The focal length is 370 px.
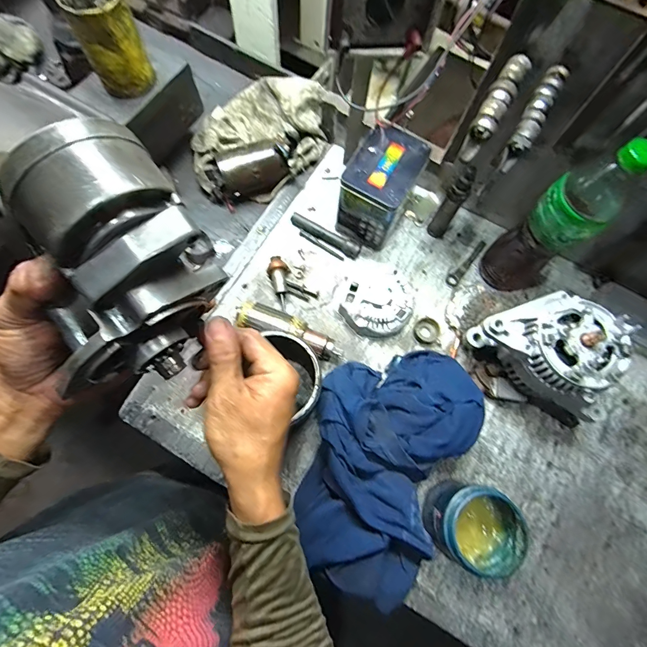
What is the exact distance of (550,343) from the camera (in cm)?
43.7

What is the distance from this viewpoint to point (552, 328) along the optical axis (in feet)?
1.45

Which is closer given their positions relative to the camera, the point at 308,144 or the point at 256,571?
the point at 256,571

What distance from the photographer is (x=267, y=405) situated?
267 mm

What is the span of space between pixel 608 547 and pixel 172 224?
662 millimetres

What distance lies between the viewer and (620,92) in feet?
1.25

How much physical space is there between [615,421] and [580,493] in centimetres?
12.4

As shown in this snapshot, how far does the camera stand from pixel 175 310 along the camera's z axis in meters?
0.23

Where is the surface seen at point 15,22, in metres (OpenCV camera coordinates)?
(-0.579, -0.567, 0.688)

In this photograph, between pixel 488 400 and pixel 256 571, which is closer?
pixel 256 571

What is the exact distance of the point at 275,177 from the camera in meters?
0.64

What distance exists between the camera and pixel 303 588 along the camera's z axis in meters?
0.28

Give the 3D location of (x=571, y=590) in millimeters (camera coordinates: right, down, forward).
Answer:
(326, 351, 480)

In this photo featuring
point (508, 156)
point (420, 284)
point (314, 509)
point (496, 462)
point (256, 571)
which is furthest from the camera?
point (420, 284)

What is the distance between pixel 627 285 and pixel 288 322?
1.785 feet

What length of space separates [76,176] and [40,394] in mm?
172

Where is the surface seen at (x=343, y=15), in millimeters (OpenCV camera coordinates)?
(21, -320, 380)

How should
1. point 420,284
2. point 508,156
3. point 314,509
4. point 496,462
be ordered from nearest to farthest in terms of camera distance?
1. point 508,156
2. point 314,509
3. point 496,462
4. point 420,284

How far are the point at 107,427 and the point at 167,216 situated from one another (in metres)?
1.47

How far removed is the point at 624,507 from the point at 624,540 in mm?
43

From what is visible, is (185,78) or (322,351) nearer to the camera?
(322,351)

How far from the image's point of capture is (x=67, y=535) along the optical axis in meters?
0.32

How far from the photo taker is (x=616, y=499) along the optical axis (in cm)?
51.7
